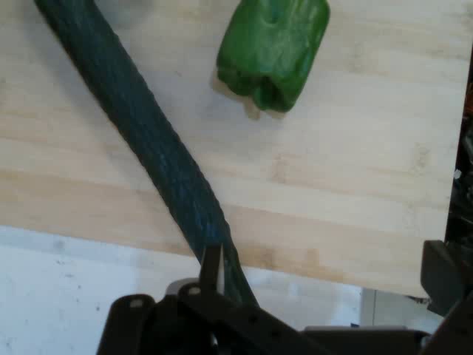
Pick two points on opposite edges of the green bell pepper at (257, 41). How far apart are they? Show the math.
True size ≈ 6.5 cm
Opposite edges: (227, 29), (312, 62)
Apparent size = √((312 − 227)² + (62 − 29)²) = 91 px
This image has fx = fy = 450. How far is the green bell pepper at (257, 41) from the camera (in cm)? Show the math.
Distance from the camera = focal length × true size / apparent size = 450 × 6.5 / 91 = 32.1 cm
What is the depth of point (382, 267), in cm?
36.3
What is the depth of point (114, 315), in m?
0.115
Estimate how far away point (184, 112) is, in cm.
36.9
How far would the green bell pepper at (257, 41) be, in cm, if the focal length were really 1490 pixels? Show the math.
Distance from the camera = focal length × true size / apparent size = 1490 × 6.5 / 91 = 106.4 cm
